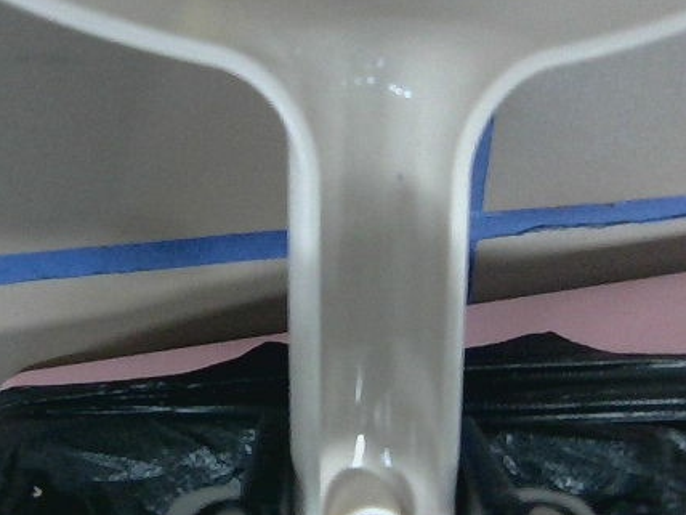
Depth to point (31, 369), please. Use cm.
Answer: 20.4 cm
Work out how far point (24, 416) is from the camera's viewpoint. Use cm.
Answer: 17.9 cm
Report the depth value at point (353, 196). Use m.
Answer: 0.125 m
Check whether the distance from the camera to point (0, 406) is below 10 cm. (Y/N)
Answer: N
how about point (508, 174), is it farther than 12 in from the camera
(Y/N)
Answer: N
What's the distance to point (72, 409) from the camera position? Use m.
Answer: 0.179 m
